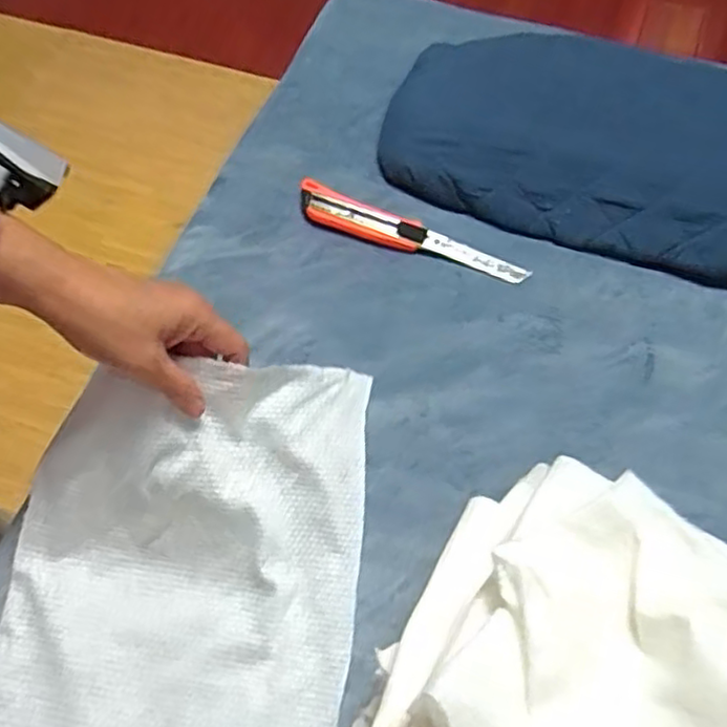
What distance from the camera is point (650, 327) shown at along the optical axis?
0.597 m

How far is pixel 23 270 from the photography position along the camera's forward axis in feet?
1.350

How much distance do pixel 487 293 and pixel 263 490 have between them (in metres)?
0.260

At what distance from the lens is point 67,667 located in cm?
49.6

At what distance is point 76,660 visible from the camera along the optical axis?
0.498 metres

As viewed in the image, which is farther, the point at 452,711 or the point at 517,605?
the point at 517,605

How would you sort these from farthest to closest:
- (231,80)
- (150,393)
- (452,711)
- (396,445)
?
(231,80) → (396,445) → (150,393) → (452,711)

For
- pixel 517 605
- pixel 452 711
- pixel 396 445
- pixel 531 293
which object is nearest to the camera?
pixel 452 711

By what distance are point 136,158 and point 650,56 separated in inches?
45.55

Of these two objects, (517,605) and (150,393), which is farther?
(150,393)

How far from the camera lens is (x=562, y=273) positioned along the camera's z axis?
622mm

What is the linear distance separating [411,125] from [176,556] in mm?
440

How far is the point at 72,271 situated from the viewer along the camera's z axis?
0.429 meters

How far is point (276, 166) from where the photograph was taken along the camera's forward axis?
697mm

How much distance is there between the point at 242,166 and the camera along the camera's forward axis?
70.1 centimetres

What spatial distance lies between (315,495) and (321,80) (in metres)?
0.455

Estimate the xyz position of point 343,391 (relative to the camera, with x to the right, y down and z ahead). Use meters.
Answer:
(-0.014, 0.021, 0.548)

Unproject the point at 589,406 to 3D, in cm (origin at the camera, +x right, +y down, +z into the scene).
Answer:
(18.3, 3.4, 56.2)

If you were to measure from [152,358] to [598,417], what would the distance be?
337mm

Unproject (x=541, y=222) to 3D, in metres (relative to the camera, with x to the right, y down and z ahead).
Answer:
(0.164, -0.129, 0.638)

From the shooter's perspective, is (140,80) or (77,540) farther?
(140,80)

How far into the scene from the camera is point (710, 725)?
324 millimetres

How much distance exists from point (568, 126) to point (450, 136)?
10.8 centimetres
